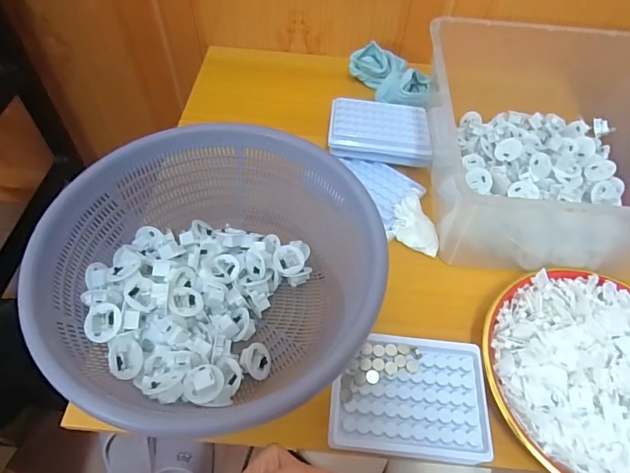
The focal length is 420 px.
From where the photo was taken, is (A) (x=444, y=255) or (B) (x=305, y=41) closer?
(A) (x=444, y=255)

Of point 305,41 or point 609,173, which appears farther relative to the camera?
point 305,41

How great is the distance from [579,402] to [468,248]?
179mm

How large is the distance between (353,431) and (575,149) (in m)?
0.466

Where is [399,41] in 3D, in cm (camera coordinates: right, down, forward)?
(13.5, -31.1, 67.7)

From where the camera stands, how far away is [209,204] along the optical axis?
48.4 cm

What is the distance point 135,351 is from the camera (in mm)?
362

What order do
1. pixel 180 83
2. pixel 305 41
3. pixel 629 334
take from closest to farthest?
pixel 629 334
pixel 305 41
pixel 180 83

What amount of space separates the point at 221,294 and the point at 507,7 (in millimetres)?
574

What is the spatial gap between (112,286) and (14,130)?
0.901 meters

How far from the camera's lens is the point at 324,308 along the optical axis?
0.429 m

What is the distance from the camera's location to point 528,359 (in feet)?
1.295

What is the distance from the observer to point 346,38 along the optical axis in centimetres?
67.8

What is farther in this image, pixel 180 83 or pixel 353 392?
pixel 180 83

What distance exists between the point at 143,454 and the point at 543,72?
37.10 inches

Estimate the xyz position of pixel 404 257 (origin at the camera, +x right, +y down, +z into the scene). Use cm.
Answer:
(10.2, 2.4, 48.4)

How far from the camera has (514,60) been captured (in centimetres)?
65.9

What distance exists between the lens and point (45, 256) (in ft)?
1.141

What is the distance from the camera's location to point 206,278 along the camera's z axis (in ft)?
1.335

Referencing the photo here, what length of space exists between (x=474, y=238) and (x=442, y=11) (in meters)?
0.370

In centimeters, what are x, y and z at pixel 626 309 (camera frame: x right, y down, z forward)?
(31.0, 7.3, 42.2)

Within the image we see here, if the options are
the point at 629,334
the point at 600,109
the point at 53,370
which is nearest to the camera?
the point at 53,370

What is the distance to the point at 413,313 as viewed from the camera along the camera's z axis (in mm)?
447
